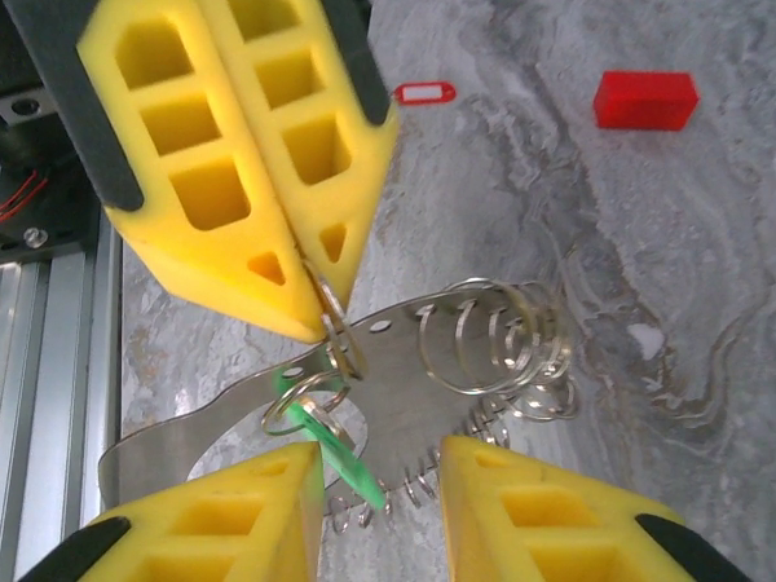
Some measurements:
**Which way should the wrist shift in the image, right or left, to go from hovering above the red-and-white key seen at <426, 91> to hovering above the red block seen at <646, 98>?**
right

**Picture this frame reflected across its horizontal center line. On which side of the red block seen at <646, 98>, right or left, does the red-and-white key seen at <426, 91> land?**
left

